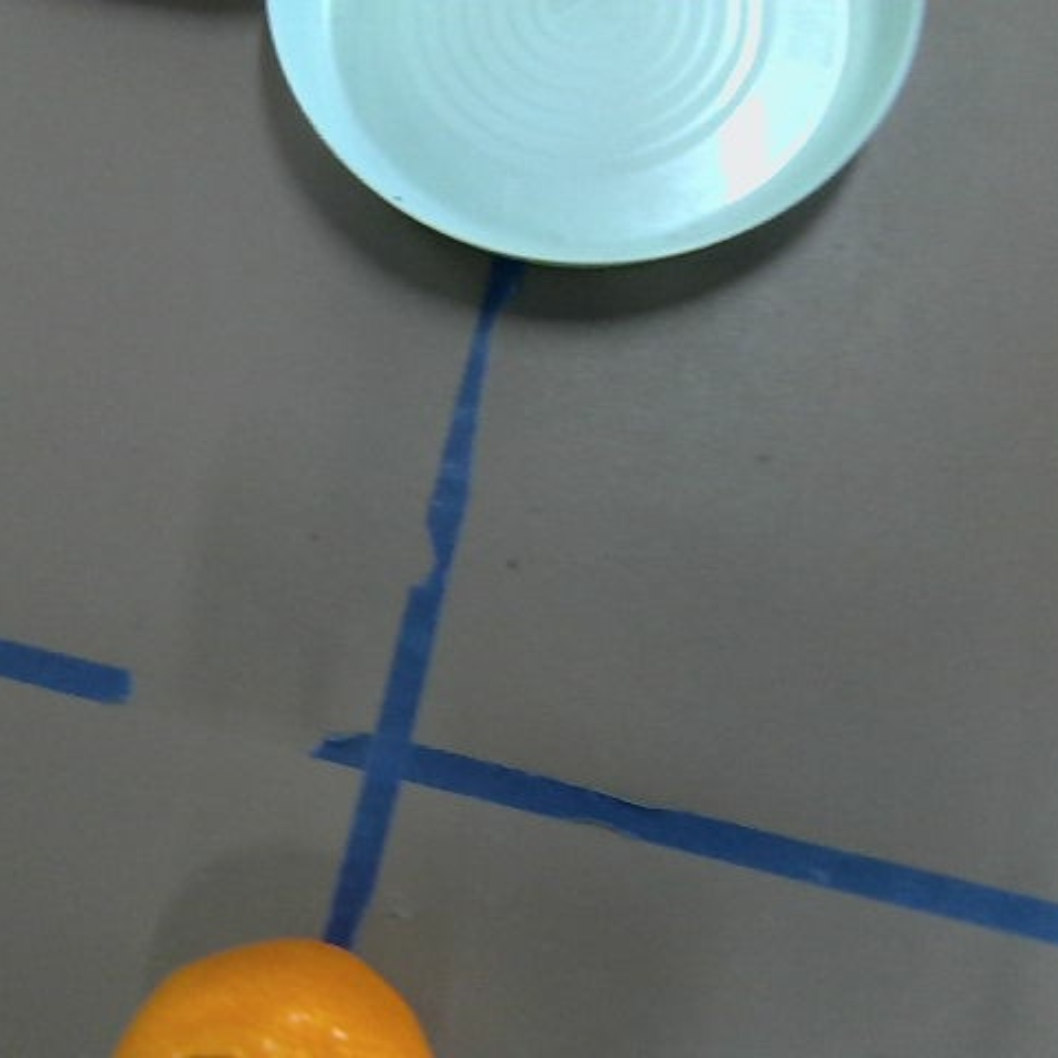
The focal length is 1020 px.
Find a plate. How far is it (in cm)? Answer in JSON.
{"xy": [545, 131], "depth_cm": 28.6}
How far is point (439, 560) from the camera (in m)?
0.260
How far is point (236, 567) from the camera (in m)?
0.259
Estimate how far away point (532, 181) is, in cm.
28.2
